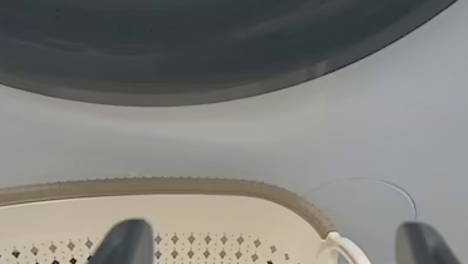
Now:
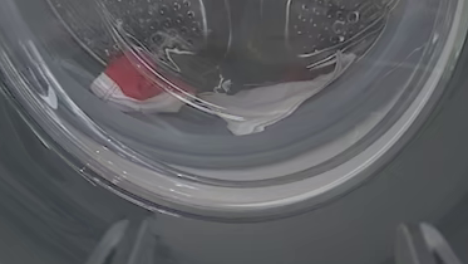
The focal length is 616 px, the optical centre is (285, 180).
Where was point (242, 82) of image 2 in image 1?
out of view
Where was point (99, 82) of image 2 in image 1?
out of view
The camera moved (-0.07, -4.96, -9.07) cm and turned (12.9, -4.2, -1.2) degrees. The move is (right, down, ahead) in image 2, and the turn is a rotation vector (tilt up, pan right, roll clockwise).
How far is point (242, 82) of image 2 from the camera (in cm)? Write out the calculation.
Match in image 1: out of view, so can't triangulate
Estimated depth ≈ 46.3 cm
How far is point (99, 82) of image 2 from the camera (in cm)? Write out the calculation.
Match in image 1: out of view, so can't triangulate
Estimated depth ≈ 44.3 cm
